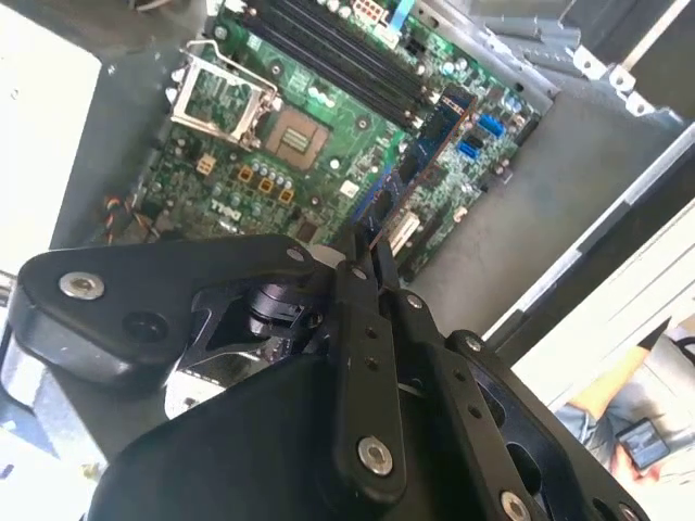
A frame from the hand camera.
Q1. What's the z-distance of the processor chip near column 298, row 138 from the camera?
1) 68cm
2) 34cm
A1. 2

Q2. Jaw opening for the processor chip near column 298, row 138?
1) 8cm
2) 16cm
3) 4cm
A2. 3

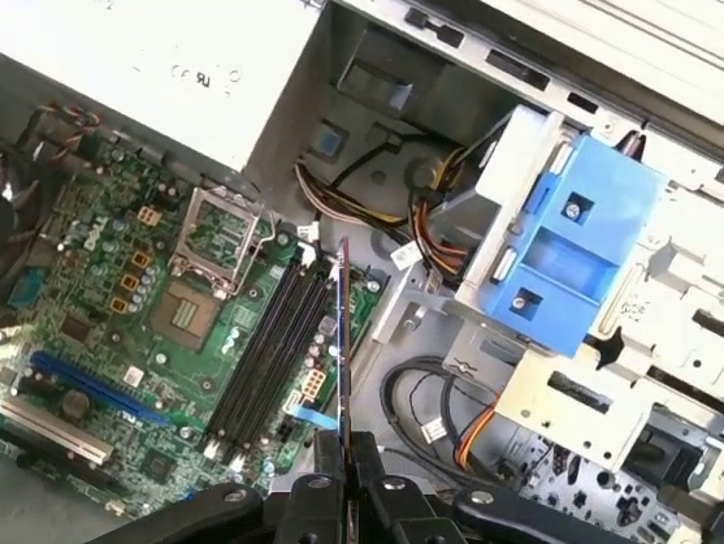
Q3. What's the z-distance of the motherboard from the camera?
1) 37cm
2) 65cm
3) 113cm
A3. 1

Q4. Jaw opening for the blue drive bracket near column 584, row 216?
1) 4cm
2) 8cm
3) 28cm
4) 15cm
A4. 1

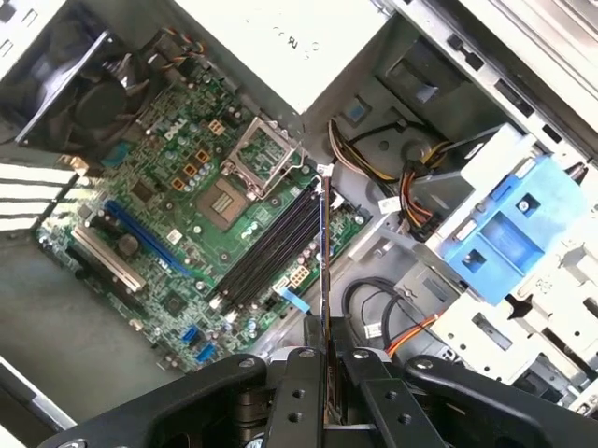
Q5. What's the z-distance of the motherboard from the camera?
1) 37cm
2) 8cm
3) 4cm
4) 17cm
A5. 1

